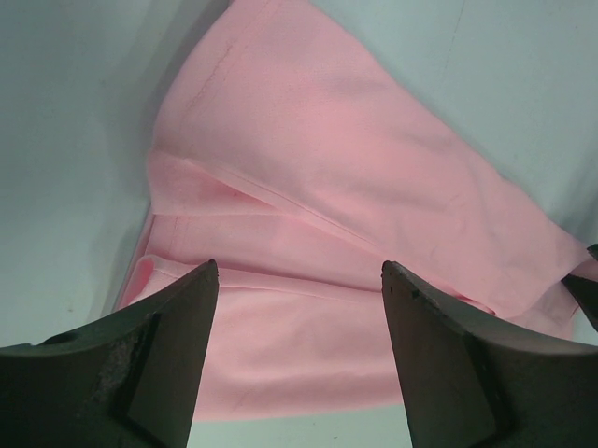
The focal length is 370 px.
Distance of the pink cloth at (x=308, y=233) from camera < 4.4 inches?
No.

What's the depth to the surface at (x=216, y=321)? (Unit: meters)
Roughly 0.218 meters.

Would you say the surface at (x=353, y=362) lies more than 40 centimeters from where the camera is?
No.

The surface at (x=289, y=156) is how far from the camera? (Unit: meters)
Estimated at 0.213 meters.

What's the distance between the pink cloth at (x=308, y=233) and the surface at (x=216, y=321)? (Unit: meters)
That's roughly 0.078 meters.

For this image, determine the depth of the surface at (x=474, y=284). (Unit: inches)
Around 13.6 inches.

